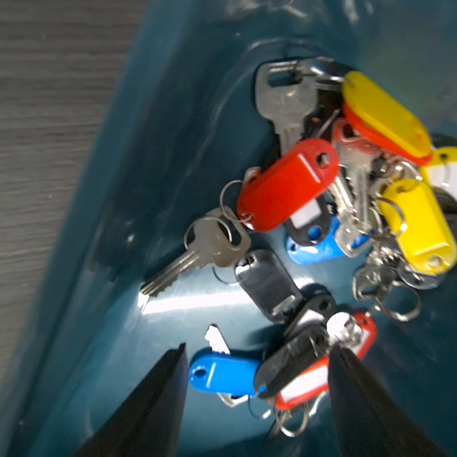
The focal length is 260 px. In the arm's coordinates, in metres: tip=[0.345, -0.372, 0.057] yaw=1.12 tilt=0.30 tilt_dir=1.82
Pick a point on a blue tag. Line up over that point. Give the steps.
Blue tag: pixel (222, 373)
Going straight down, the gripper lands at: (235, 305)
Offset right in the image ≈ -0.009 m
Offset up in the image ≈ -0.034 m
Image right, in the arm's axes = (cos(yaw), sin(yaw)) = (cos(1.12), sin(1.12)) = (0.436, 0.900)
Image up, in the arm's axes = (-sin(yaw), cos(yaw)) = (-0.900, 0.436)
Move = offset right × image right + offset up × image up = -0.009 × (0.436, 0.900) + (-0.034) × (-0.900, 0.436) = (0.027, -0.023) m
Goal = tip + move = (0.345, -0.372) + (0.027, -0.023) = (0.372, -0.395) m
Distance to move = √(0.027² + (-0.023)²) = 0.035 m
Lined up to begin with (within 0.02 m)? 0.035 ≥ 0.02, so no
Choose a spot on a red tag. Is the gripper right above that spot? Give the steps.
Red tag: pixel (281, 189)
Going straight down, the gripper lands at: (235, 305)
Offset right in the image ≈ 0.017 m
Offset up in the image ≈ 0.057 m
Image right, in the arm's axes = (cos(yaw), sin(yaw)) = (cos(1.12), sin(1.12)) = (0.436, 0.900)
Image up, in the arm's axes = (-sin(yaw), cos(yaw)) = (-0.900, 0.436)
Move = offset right × image right + offset up × image up = 0.017 × (0.436, 0.900) + 0.057 × (-0.900, 0.436) = (-0.044, 0.040) m
Goal = tip + move = (0.345, -0.372) + (-0.044, 0.040) = (0.301, -0.332) m
Distance to move = √((-0.044)² + 0.040²) = 0.059 m
Lined up (within 0.02 m)? 0.059 ≥ 0.02, so no
